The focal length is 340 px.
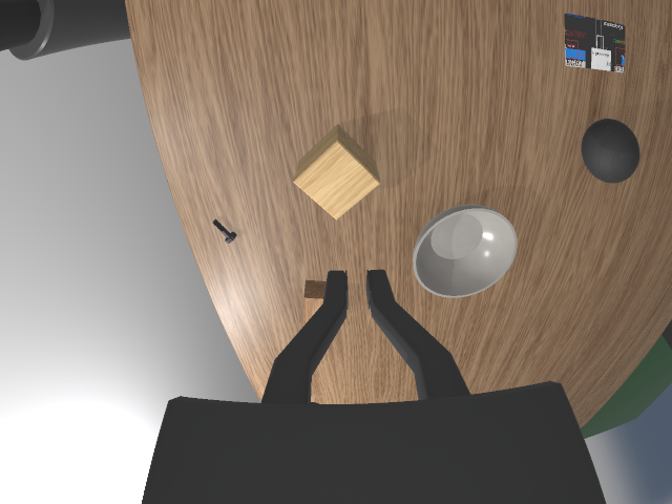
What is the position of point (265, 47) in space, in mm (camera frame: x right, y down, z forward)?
(-60, -174, 247)

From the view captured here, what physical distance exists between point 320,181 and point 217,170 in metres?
0.118

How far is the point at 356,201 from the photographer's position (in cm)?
27.9

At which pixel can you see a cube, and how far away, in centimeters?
(337,172), 26.4 centimeters

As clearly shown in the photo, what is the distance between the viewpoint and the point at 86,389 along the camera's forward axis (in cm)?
48.9

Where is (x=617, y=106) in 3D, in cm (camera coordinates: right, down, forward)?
(30.8, -15.9, 25.4)

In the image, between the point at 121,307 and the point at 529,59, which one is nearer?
the point at 529,59

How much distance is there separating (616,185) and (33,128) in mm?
873

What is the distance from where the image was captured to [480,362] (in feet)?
1.666

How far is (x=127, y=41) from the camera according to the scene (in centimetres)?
61.7

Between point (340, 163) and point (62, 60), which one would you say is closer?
point (340, 163)

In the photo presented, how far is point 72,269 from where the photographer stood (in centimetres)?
50.0

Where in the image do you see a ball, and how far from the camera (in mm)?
(610,150), 232 mm

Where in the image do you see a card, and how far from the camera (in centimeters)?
(594, 43), 21.9 centimeters

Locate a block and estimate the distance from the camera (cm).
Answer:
[313,298], 37.6 cm

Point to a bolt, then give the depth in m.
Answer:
[225, 232], 0.348 m

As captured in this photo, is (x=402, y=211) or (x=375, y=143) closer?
(x=375, y=143)

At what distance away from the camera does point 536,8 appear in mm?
211

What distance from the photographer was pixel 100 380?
0.534 meters

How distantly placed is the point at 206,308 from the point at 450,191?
0.995m

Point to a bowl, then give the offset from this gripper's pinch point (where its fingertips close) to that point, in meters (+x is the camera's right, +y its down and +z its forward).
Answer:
(464,251), offset (0.137, -0.014, 0.205)

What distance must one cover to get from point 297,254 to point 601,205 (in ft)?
1.250

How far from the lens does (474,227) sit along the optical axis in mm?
348
